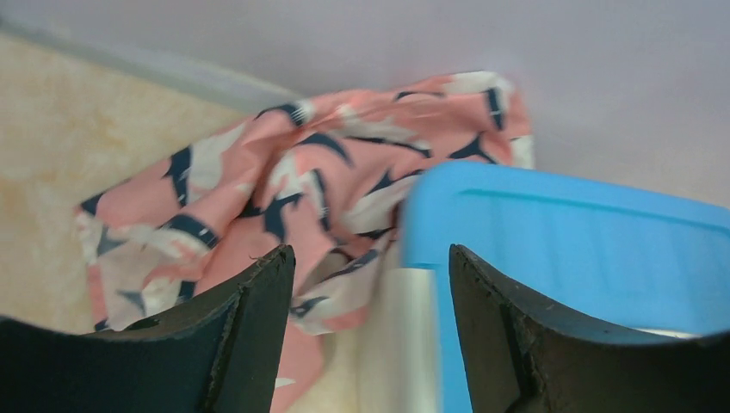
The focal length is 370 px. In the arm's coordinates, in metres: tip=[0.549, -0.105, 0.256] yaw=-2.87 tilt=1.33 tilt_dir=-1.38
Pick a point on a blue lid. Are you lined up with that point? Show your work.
Blue lid: at (616, 249)
Going straight down, the gripper lands at: (308, 313)
Offset right in the image: about 0.202 m
Offset up in the image: about 0.040 m
Image right, in the arm's axes = (cos(yaw), sin(yaw)) = (cos(-2.87), sin(-2.87)) = (-0.963, -0.268)
Image up, in the arm's axes = (-sin(yaw), cos(yaw)) = (0.268, -0.963)
Move = offset right * image right + offset up * image up = 0.202 * (-0.963, -0.268) + 0.040 * (0.268, -0.963) = (-0.184, -0.093) m
Target = tip + move = (0.549, -0.105) + (-0.184, -0.093) = (0.365, -0.198) m
Length of the move = sqrt((-0.184)^2 + (-0.093)^2) = 0.206 m
Lined up (within 0.02 m)? 0.206 >= 0.02, so no
